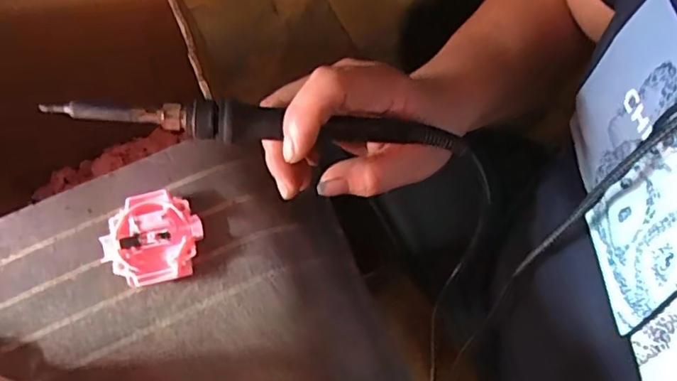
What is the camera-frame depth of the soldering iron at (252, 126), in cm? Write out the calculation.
Opposite edges: (45, 113), (448, 131)
Actual span across the view ≈ 20.4 cm
Span in the image = √((448 − 45)² + (131 − 113)²) = 403 px
Focal length ≈ 560 px
Depth = focal length × actual span / span in the image = 560 × 20.4 / 403 = 28.3 cm
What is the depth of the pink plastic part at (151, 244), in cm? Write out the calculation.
Opposite edges: (98, 238), (203, 238)
Actual span across the view ≈ 6.0 cm
Span in the image = 203 − 98 = 105 px
Depth = focal length × actual span / span in the image = 560 × 6.0 / 105 = 32.0 cm
